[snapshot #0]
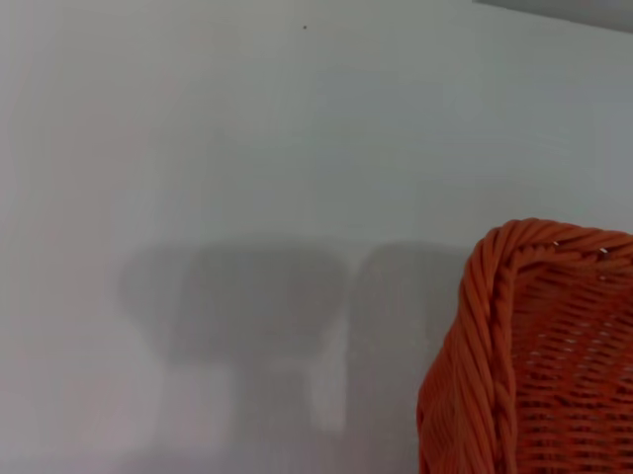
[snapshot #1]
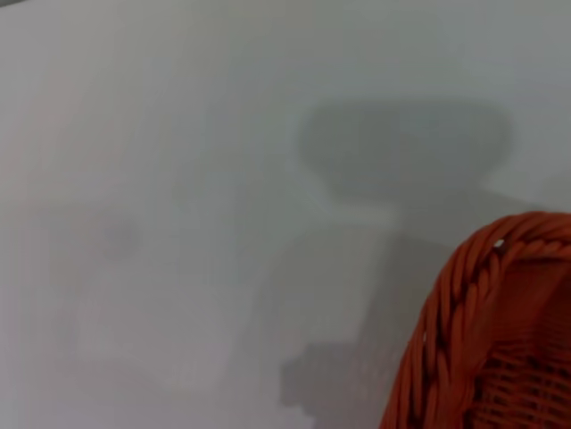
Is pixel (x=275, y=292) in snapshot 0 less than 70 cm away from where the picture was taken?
Yes.

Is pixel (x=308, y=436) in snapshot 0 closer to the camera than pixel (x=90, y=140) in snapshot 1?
Yes.

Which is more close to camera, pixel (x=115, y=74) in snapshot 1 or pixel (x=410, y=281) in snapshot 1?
Pixel (x=410, y=281) in snapshot 1.

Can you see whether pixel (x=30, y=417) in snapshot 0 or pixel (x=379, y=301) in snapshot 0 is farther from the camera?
Pixel (x=379, y=301) in snapshot 0.

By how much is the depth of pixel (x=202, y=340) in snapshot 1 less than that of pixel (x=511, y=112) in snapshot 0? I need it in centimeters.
10.0 cm.

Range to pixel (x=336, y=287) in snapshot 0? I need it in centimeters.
30.1 cm.

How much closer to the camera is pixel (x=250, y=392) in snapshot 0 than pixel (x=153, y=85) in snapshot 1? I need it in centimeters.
5.0 cm.

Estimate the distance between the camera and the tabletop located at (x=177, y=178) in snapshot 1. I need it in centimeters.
30.3 cm.

